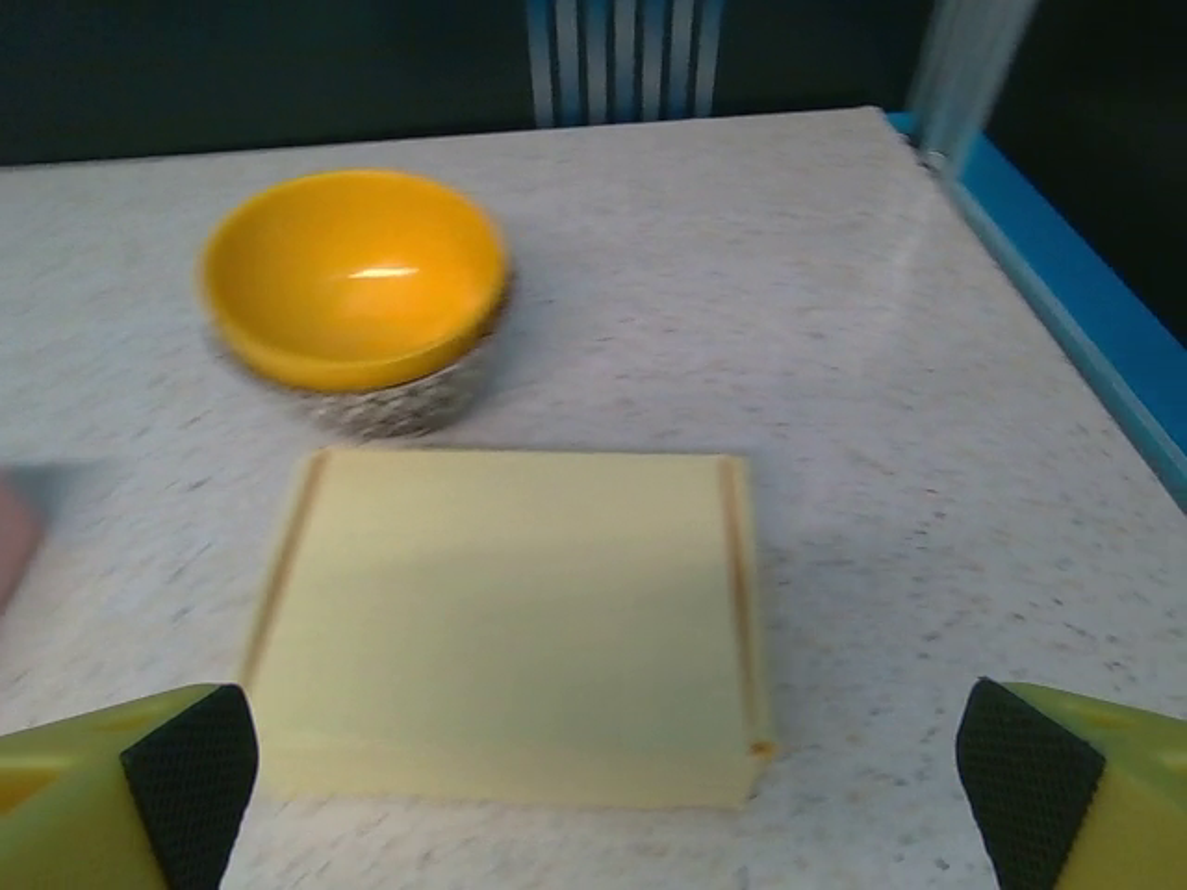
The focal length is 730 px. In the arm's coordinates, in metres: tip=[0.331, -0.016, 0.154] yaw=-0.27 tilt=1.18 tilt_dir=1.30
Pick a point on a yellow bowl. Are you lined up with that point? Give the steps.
Yellow bowl: pixel (353, 279)
Spot straight below the gripper: below the image
Gap right in the image ≈ -0.108 m
Gap up in the image ≈ 0.229 m
Image right, in the arm's axes = (cos(yaw), sin(yaw)) = (cos(-0.27), sin(-0.27)) = (0.964, -0.267)
Image up, in the arm's axes = (-sin(yaw), cos(yaw)) = (0.267, 0.964)
Move = gap right × image right + gap up × image up = -0.108 × (0.964, -0.267) + 0.229 × (0.267, 0.964) = (-0.043, 0.250) m
Goal = tip + move = (0.331, -0.016) + (-0.043, 0.250) = (0.288, 0.234) m
Length of the move = √((-0.043)² + 0.250²) = 0.254 m
Lined up (within 0.02 m)? 0.254 ≥ 0.02, so no
